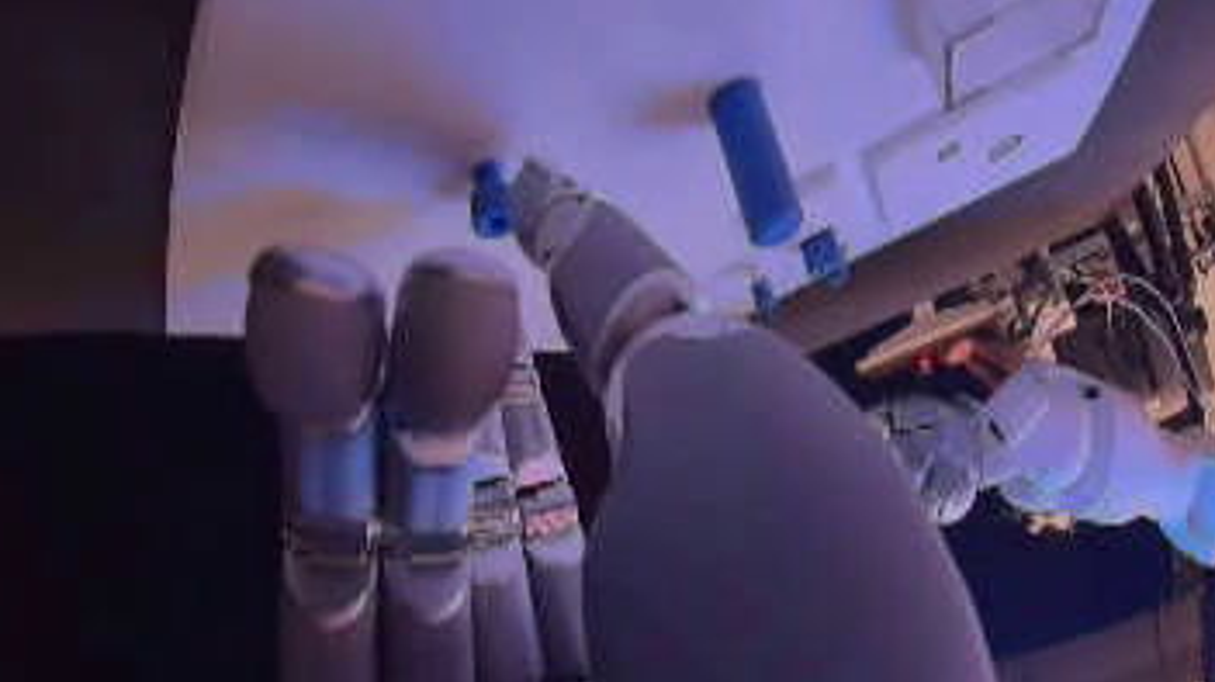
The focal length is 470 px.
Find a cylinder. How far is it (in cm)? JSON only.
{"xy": [739, 115], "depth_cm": 11.7}
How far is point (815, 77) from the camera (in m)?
0.135
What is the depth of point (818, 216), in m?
0.233
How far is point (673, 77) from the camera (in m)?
0.122
